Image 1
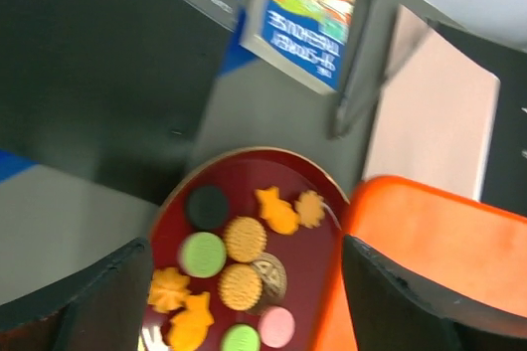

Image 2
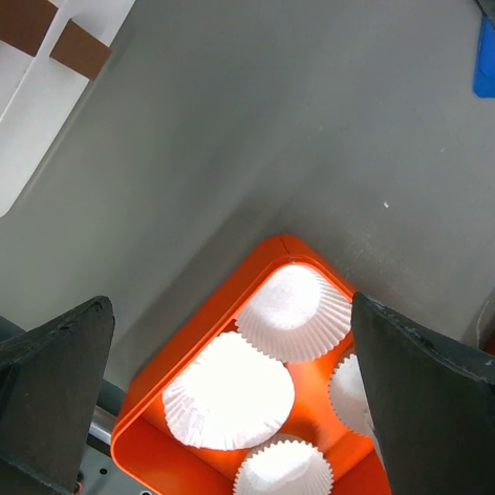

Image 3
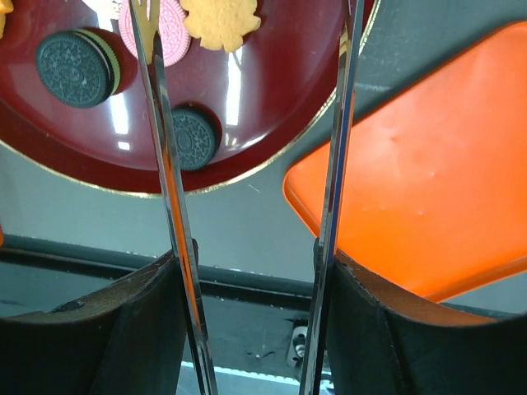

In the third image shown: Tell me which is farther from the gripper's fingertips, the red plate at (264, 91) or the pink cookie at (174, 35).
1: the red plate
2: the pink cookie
2: the pink cookie
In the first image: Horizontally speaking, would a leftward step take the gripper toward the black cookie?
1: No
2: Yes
2: Yes
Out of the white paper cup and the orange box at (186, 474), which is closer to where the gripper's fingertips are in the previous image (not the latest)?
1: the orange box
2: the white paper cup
2: the white paper cup
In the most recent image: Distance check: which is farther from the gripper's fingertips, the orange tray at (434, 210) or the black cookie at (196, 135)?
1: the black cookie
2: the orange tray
2: the orange tray
